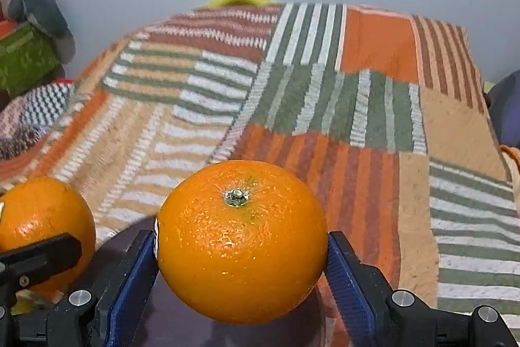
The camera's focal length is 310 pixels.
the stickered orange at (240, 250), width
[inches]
That'd be about 2.3 in.
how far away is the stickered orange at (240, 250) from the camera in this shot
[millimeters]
About 93 mm.
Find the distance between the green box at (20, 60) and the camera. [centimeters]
112.1 cm.
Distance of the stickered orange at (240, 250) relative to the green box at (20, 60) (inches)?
approx 60.0 in
